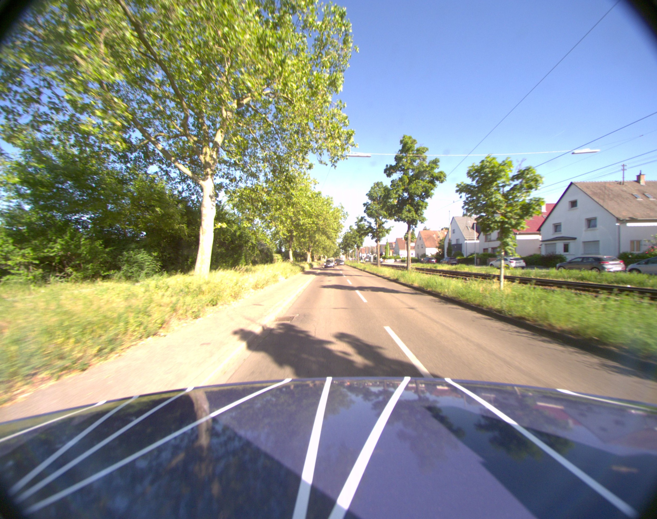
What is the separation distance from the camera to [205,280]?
8.07 m

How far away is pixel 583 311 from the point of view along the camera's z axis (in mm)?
5431

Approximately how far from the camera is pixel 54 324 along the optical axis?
135 inches

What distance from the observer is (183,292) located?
6.75 m

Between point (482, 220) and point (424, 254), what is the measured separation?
7462 cm

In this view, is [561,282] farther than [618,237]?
No

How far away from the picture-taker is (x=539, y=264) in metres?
27.1

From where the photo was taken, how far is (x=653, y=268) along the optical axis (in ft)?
48.2

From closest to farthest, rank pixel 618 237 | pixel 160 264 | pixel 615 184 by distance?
pixel 160 264
pixel 618 237
pixel 615 184

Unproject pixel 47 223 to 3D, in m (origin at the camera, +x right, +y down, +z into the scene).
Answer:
(-10.41, -1.44, 8.50)

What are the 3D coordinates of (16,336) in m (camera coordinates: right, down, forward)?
(-4.12, 0.98, 3.03)

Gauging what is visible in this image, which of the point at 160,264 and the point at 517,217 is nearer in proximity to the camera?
the point at 517,217

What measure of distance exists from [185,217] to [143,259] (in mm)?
3209

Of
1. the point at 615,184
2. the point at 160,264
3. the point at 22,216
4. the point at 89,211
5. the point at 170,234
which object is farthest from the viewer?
the point at 615,184

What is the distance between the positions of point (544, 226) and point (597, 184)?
685 cm

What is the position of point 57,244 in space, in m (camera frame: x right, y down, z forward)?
(-10.09, -0.65, 8.55)

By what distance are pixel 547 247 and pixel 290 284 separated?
3659 centimetres

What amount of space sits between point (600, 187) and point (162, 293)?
45.2 metres

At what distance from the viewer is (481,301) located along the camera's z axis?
6.79m

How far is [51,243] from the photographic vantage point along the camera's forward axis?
28.3 ft

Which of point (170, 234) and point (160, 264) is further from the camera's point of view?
point (160, 264)

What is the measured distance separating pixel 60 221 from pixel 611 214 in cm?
4512

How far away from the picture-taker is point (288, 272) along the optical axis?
18411mm
